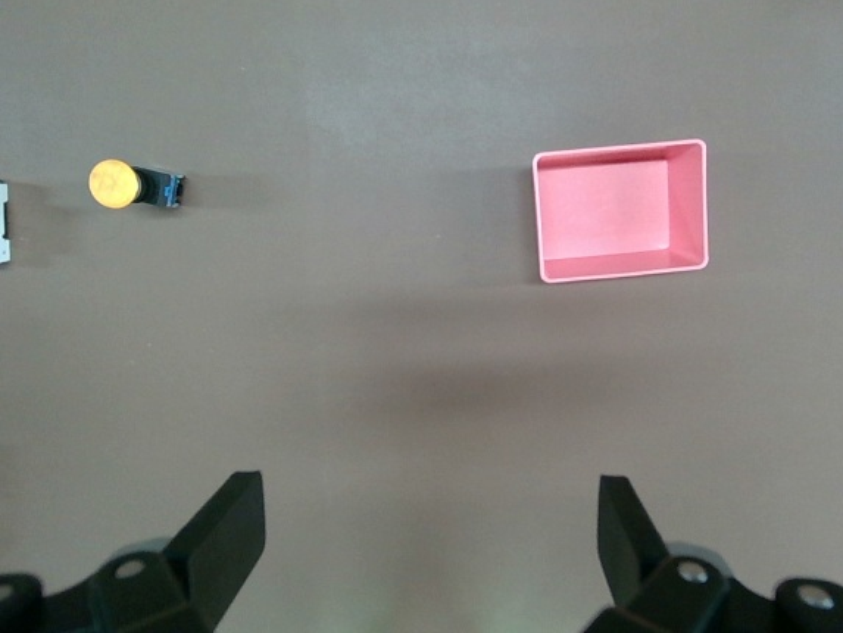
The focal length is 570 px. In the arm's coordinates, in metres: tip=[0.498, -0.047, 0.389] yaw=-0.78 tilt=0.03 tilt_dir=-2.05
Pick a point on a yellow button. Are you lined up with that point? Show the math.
Yellow button: pixel (112, 180)
Where the gripper would land: (455, 284)
Gap right in the image ~ -0.276 m
Gap up in the image ~ 0.103 m
Image right, in the arm's axes = (cos(yaw), sin(yaw)) = (cos(-0.78), sin(-0.78)) = (0.711, -0.703)
Image up, in the arm's axes = (-sin(yaw), cos(yaw)) = (0.703, 0.711)
Move = gap right * image right + gap up * image up = -0.276 * (0.711, -0.703) + 0.103 * (0.703, 0.711) = (-0.124, 0.267) m
New position = tip + move = (0.498, -0.047) + (-0.124, 0.267) = (0.374, 0.220) m
Length of the move = sqrt((-0.124)**2 + 0.267**2) = 0.294 m
Lined up (within 0.02 m)? 0.294 >= 0.02, so no
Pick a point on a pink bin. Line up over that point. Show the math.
Pink bin: pixel (620, 209)
Where the gripper would land: (455, 284)
Gap right in the image ~ 0.159 m
Gap up in the image ~ 0.070 m
Image right, in the arm's axes = (cos(yaw), sin(yaw)) = (cos(-0.78), sin(-0.78)) = (0.711, -0.703)
Image up, in the arm's axes = (-sin(yaw), cos(yaw)) = (0.703, 0.711)
Move = gap right * image right + gap up * image up = 0.159 * (0.711, -0.703) + 0.070 * (0.703, 0.711) = (0.162, -0.062) m
New position = tip + move = (0.498, -0.047) + (0.162, -0.062) = (0.660, -0.109) m
Length of the move = sqrt(0.162**2 + (-0.062)**2) = 0.173 m
Lined up before moving (within 0.02 m)? 0.173 >= 0.02, so no
